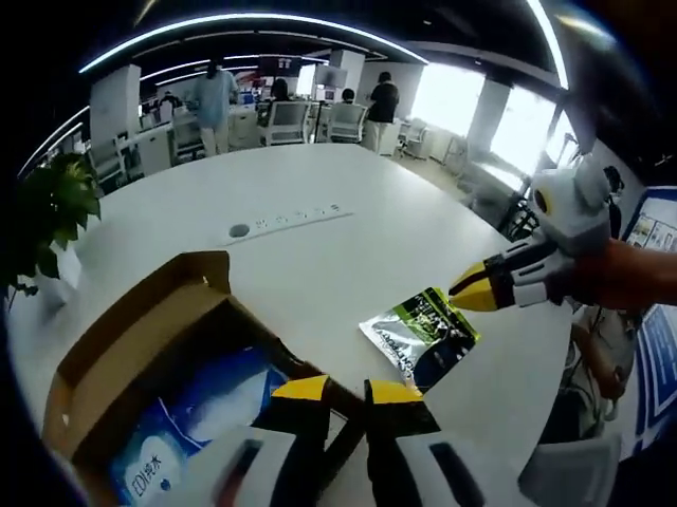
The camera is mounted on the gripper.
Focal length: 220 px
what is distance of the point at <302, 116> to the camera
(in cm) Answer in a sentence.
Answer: It's roughly 189.5cm from the lens.
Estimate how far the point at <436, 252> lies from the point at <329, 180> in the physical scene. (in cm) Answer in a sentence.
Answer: The distance is about 35.8cm.
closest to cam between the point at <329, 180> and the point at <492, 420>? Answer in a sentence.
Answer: The point at <492, 420> is closer to the camera.
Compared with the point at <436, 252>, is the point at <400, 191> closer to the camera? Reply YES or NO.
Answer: NO.
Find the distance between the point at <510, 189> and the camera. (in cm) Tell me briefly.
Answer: Looks like 141.9cm.
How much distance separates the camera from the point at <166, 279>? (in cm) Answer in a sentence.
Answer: The depth is 23.0cm.
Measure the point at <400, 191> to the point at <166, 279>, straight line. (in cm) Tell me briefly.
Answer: approx 61.2cm
